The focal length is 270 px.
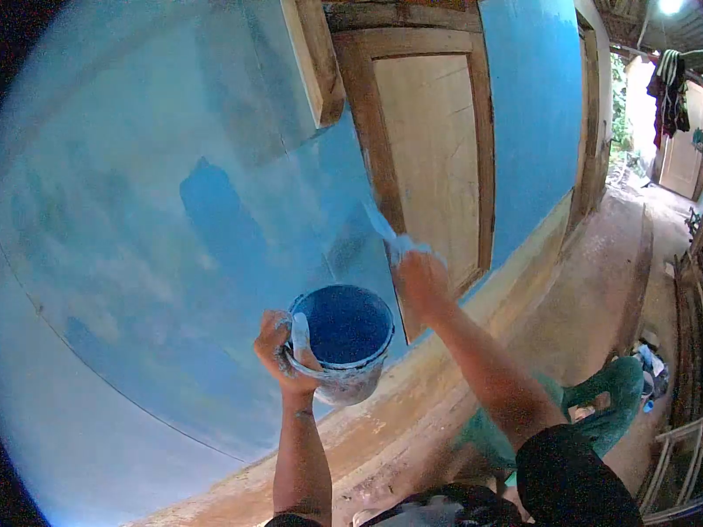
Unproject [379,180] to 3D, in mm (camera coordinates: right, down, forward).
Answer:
(52, -166, 520)

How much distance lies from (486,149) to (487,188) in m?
0.135

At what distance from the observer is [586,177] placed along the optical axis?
64.00 inches

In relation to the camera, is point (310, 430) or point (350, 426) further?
point (350, 426)

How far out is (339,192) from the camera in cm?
47.4

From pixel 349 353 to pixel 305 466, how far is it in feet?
0.672

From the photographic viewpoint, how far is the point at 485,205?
0.783 m

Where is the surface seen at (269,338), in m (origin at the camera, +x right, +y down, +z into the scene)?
(-0.107, 0.095, 0.327)

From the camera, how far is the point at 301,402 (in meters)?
0.319

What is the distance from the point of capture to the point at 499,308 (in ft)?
3.996

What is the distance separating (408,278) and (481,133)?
52.9cm

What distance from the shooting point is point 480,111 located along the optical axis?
588 mm

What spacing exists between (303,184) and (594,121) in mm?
2523

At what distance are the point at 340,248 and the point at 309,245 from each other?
0.064m

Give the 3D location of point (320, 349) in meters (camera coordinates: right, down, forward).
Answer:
(-0.053, 0.140, 0.425)

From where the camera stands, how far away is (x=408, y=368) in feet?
2.952

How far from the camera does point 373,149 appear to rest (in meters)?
0.486

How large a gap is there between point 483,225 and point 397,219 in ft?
1.365

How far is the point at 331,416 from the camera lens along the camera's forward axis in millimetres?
753
